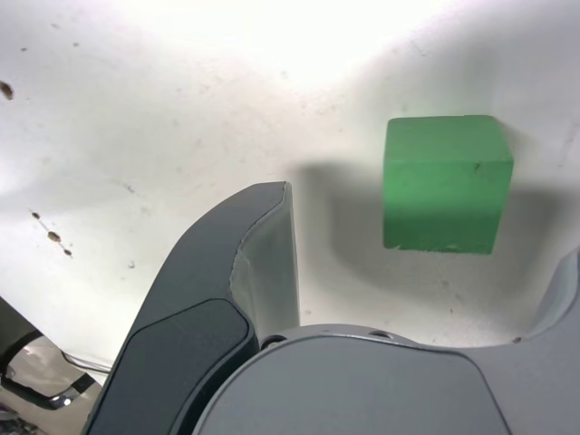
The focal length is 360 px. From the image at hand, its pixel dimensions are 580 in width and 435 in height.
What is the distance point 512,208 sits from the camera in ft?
0.521

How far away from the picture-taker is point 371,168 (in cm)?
16.6

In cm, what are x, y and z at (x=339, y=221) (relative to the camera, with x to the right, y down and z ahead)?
(2.8, 0.2, 18.9)

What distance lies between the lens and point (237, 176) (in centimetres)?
19.0

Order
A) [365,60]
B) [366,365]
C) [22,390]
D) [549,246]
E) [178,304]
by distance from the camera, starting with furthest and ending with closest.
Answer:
[22,390], [549,246], [365,60], [178,304], [366,365]

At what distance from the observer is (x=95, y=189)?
22.7 centimetres

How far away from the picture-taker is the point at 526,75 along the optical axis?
0.418 feet

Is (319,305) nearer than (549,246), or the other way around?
(549,246)

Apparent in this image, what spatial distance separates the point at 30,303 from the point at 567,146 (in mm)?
448

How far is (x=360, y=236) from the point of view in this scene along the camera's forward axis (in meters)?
0.192

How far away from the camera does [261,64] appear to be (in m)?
0.151

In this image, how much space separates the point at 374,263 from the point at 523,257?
0.238 ft

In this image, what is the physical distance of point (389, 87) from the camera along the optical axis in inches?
5.60

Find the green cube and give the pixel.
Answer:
(443, 181)

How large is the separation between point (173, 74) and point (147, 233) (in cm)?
11.5

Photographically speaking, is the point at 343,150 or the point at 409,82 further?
the point at 343,150

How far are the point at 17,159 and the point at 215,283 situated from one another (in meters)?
0.227

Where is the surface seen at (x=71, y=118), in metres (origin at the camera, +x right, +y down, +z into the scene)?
(-0.121, -0.056, 0.197)
